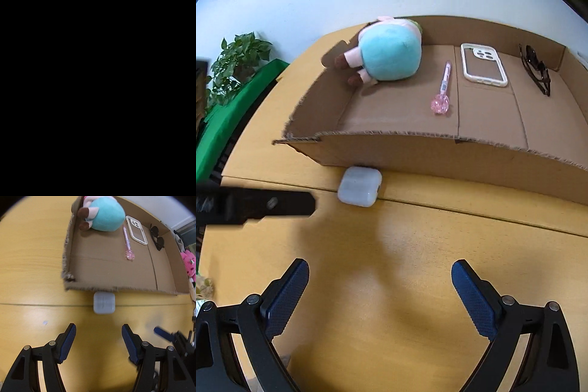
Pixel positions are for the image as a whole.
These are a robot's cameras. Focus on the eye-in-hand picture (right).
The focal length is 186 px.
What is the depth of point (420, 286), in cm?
15.8
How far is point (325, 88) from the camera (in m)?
0.209
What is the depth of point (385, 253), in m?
0.178
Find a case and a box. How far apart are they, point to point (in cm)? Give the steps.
Case: pixel (360, 186), depth ≈ 18.8 cm
Box: pixel (458, 156), depth ≈ 13.2 cm
Offset in the image plane ≈ 8.3 cm
Depth offset = 18.8 - 13.2 = 5.6 cm
Distance = √(offset in the image plane² + depth offset²) = √(8.3² + 5.6²) = 10.0 cm
